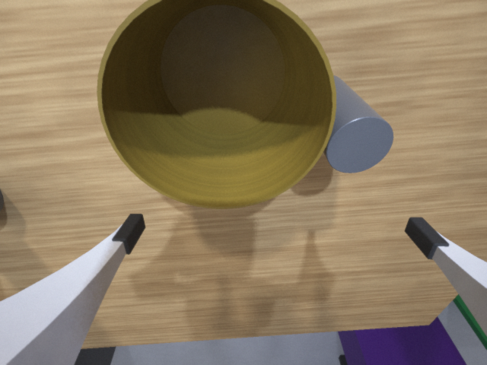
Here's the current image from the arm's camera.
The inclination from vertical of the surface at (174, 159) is 6°.
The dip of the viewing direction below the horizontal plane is 51°.
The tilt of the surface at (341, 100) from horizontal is 90°.
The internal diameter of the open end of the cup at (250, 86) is 92 mm.
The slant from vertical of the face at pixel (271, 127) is 14°.
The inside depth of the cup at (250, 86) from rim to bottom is 65 mm.
